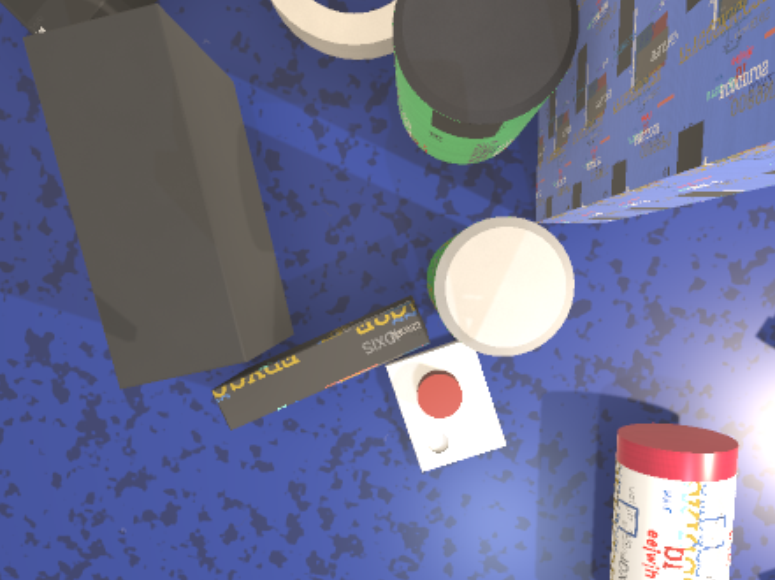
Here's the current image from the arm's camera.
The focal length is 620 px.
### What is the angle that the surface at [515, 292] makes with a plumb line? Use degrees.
90

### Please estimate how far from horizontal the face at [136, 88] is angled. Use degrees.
0

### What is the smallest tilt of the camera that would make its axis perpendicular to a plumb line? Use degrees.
87

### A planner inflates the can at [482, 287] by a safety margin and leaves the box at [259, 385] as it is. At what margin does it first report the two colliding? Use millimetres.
9

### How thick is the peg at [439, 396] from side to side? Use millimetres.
26

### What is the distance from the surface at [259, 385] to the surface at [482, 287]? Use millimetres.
132

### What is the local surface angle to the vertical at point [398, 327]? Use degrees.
90

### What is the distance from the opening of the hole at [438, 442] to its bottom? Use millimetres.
4

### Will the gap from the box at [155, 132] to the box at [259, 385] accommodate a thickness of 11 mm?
no

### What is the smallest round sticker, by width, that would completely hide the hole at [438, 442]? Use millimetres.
13

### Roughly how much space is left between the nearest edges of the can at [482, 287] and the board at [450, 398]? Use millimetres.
7

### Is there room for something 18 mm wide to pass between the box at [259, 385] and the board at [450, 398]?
no

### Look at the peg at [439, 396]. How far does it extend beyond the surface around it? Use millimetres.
15

